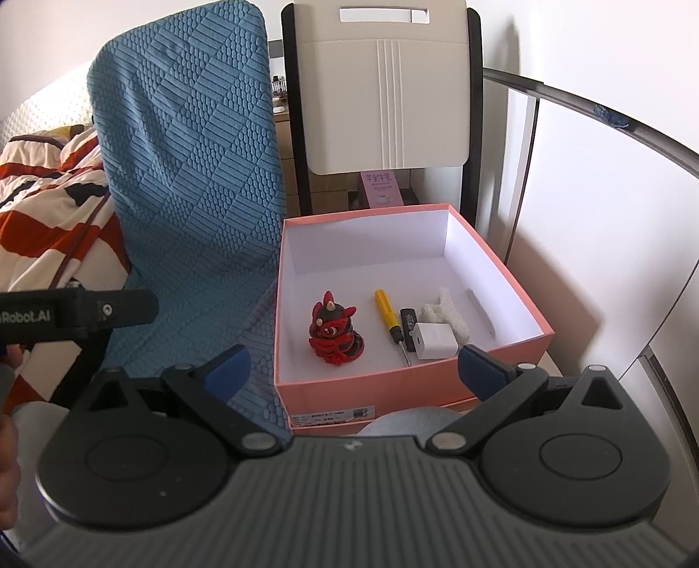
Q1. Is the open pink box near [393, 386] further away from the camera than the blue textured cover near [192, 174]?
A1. No

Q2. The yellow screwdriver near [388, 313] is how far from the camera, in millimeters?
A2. 483 millimeters

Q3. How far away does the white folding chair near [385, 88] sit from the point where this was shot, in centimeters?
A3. 42.7 centimeters

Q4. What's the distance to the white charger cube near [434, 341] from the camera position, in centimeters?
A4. 40.7 centimeters

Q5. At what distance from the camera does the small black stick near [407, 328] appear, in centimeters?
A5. 46.1 centimeters

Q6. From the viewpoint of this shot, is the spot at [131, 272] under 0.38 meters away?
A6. No

